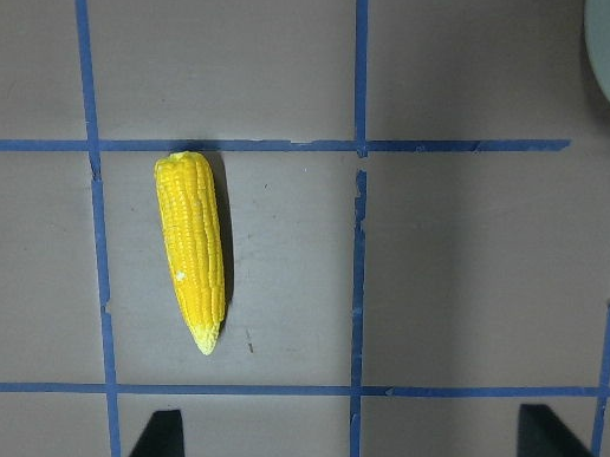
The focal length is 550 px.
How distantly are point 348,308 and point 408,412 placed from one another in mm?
124

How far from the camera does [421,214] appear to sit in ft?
1.642

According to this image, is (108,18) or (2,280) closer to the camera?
(108,18)

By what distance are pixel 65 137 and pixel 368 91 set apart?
27.2cm

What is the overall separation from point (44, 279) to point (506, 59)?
0.465 metres

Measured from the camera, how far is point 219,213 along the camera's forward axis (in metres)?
0.504

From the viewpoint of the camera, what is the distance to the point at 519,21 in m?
0.463

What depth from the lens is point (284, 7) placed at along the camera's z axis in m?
0.463

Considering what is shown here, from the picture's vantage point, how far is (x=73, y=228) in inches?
20.02

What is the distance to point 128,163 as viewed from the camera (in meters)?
0.495

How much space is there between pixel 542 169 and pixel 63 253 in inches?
17.53

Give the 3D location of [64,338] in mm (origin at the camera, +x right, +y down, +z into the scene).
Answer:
(-233, 107, 532)

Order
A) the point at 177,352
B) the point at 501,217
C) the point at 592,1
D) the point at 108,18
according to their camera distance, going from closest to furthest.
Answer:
the point at 592,1, the point at 108,18, the point at 501,217, the point at 177,352

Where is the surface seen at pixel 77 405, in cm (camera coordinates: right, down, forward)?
(-22.7, 17.7, 54.8)

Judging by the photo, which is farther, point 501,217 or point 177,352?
point 177,352

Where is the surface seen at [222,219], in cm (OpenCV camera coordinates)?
(-7.6, -0.9, 50.5)

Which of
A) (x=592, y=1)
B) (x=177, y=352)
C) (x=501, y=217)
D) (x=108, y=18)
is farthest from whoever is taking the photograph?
(x=177, y=352)

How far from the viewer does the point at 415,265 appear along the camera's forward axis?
0.511 metres

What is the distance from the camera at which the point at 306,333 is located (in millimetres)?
528

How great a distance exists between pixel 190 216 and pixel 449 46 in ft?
0.866

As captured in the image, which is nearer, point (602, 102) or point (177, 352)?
point (602, 102)

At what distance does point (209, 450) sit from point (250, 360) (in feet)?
0.352

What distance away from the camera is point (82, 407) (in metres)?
0.548
